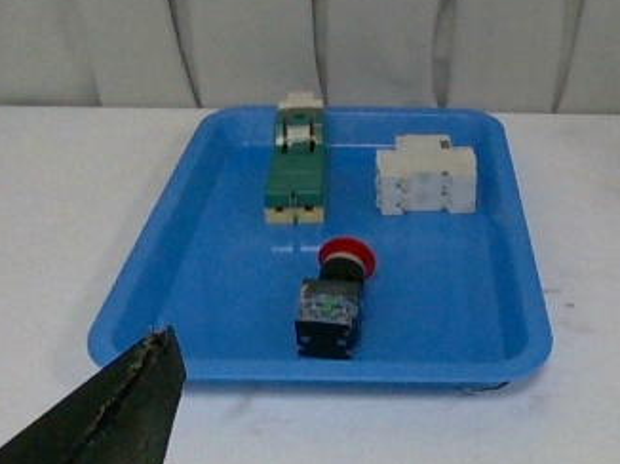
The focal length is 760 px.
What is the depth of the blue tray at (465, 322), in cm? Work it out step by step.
True size ≈ 26.3 cm
Edges: (137, 244), (531, 251)
Size in pixels = √((531 - 137)² + (251 - 244)²) = 394 px
Depth = focal length · true size / size in pixels = 760 · 26.3 / 394 = 50.7 cm
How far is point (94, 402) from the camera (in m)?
0.08
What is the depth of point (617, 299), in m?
0.52
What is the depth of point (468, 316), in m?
0.50
